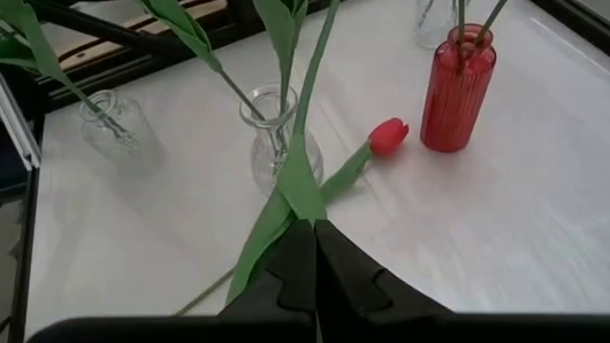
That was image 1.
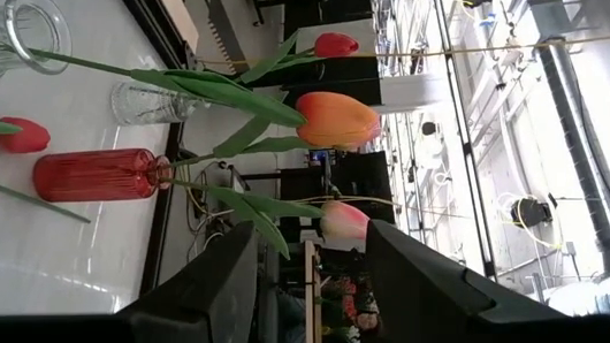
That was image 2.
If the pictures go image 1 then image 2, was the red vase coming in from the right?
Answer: Yes
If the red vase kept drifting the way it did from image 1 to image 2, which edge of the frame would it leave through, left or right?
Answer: Left
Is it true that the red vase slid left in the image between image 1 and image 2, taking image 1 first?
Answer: Yes
